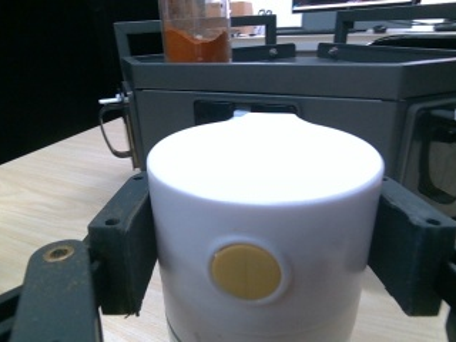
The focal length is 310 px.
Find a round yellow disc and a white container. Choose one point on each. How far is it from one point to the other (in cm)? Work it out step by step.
Round yellow disc: pixel (245, 272), depth ≈ 6.7 cm
White container: pixel (262, 235), depth ≈ 6.4 cm
Gap across the image ≈ 0.9 cm
Depth gap = 6.7 − 6.4 = 0.3 cm
Total distance = √(gap across the image² + depth gap²) = √(0.9² + 0.3²) = 0.9 cm
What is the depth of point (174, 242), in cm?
7.5
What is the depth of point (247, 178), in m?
0.069
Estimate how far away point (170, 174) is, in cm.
7.1
